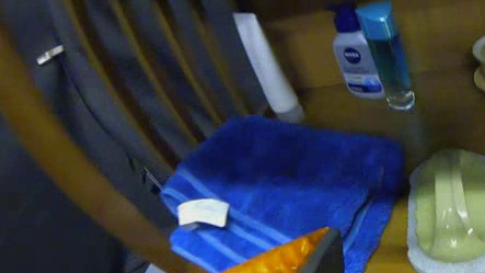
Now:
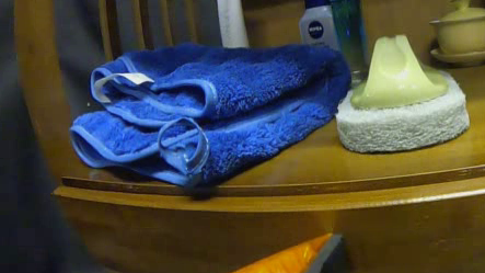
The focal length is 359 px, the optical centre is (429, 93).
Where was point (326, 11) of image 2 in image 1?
[362, 40]
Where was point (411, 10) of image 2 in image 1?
[451, 18]
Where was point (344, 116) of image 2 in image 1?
[414, 258]
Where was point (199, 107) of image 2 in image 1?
hidden
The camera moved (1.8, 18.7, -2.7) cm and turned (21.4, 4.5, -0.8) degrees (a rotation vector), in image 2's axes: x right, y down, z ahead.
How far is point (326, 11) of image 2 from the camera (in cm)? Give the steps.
In image 1: (362, 40)
Lens distortion: too large to triangulate
Depth ~ 40.9 cm
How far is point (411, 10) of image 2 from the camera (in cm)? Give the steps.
In image 1: (451, 18)
Lens distortion: too large to triangulate
Depth ~ 46.6 cm
